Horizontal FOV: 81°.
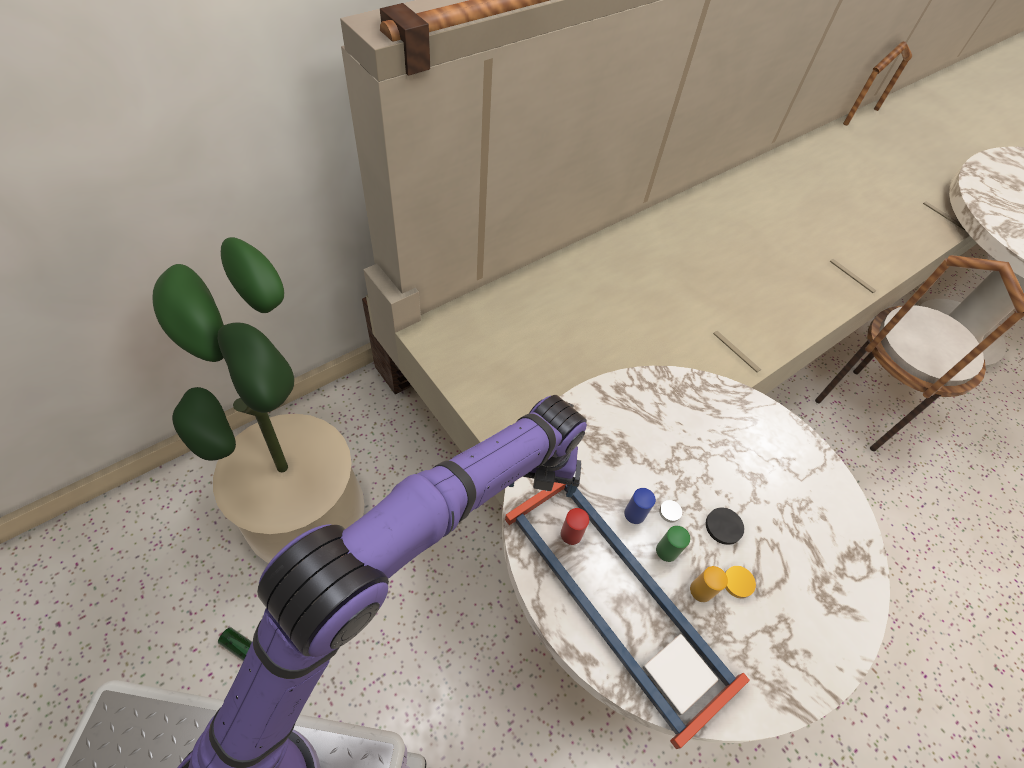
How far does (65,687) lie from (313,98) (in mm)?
1981

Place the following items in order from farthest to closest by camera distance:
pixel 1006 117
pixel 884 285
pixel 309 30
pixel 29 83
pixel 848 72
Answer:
pixel 1006 117
pixel 848 72
pixel 884 285
pixel 309 30
pixel 29 83

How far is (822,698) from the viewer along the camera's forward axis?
4.421 feet

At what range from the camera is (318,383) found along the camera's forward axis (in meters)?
2.592

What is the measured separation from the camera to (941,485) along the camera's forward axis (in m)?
2.566

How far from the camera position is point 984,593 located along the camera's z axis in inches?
90.79

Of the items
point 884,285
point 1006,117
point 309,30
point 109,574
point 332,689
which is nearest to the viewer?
point 309,30

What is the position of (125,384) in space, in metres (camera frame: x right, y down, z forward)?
(-1.300, 0.002, 2.024)

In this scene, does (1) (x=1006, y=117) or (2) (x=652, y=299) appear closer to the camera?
(2) (x=652, y=299)

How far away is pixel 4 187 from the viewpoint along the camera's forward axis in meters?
1.418

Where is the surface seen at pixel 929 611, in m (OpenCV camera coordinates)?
(1.562, 0.851, 2.251)

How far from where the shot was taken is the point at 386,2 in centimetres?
165.3

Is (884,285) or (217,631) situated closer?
(217,631)

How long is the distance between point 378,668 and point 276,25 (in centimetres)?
192.5

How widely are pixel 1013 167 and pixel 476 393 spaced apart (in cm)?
261.5

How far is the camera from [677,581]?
1.475m

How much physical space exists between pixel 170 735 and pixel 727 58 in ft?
7.894

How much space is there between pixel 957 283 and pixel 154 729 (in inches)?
156.90

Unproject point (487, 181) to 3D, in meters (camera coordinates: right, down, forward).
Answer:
(-0.072, -0.596, 1.772)

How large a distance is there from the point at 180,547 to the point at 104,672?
43.1 centimetres

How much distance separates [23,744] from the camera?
1817 millimetres

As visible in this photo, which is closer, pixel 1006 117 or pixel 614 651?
pixel 614 651

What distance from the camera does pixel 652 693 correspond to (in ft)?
4.280
